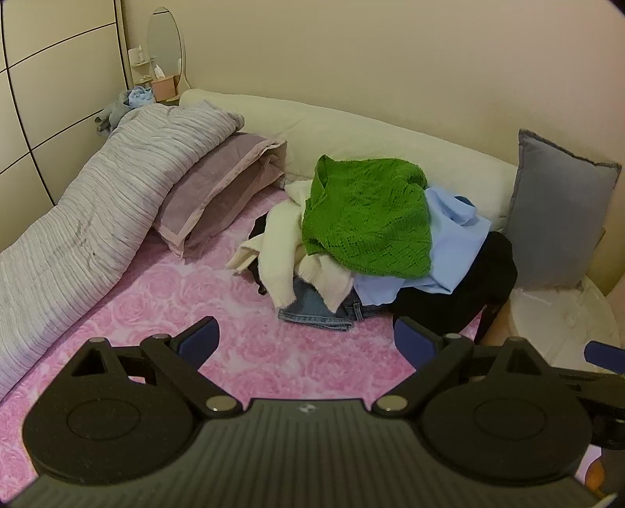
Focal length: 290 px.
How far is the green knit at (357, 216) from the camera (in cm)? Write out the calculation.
Physical size ≈ 23.1 cm
Edges: (304, 213), (429, 220)
Size in pixels = √((429 − 304)² + (220 − 213)²) = 125 px
Depth = focal length × physical size ÷ size in pixels = 290 × 23.1 ÷ 125 = 53.6 cm
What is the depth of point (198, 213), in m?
0.670
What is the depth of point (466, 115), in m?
0.614
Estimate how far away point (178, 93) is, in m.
1.063
